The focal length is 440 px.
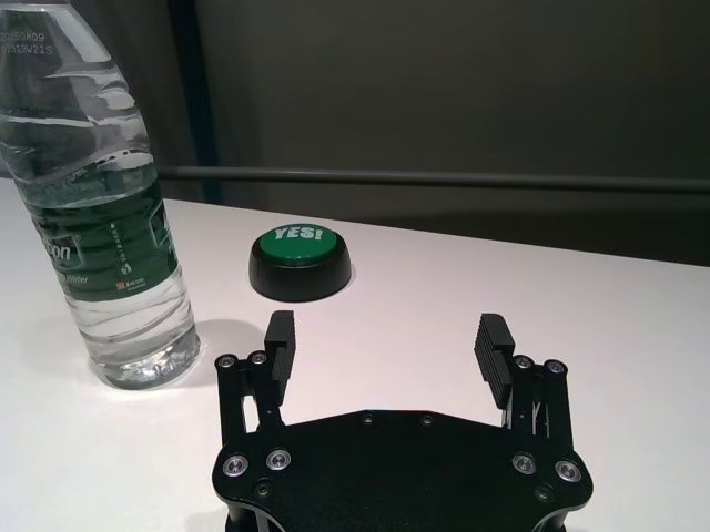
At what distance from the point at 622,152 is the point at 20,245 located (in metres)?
0.914

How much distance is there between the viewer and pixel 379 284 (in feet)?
1.211

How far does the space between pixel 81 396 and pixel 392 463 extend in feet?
0.792

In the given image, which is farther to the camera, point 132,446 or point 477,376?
point 477,376

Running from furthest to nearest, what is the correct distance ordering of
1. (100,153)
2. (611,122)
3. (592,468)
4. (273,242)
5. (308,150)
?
(308,150) > (611,122) > (273,242) > (592,468) > (100,153)

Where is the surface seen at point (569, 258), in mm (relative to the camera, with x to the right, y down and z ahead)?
(196, -11, 403)

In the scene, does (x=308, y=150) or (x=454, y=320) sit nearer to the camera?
(x=454, y=320)

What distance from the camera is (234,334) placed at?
0.315 metres

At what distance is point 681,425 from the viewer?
243mm

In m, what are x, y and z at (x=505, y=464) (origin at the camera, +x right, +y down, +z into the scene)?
(0.034, 0.045, 0.100)

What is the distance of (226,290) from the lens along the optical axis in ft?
1.189

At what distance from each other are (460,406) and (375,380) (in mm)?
54

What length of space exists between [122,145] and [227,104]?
30.11 inches

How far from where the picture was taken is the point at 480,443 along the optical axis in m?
0.105

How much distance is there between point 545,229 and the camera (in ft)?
2.913

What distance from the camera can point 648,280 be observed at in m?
0.371

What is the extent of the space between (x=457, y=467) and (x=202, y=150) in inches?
38.53

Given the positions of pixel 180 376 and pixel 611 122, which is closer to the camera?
pixel 180 376

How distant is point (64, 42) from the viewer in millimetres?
177

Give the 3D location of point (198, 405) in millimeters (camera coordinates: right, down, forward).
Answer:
(-94, 79, 257)

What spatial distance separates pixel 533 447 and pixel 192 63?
953 mm

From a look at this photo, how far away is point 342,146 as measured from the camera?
88.7 centimetres

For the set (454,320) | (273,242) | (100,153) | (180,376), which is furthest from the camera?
(273,242)
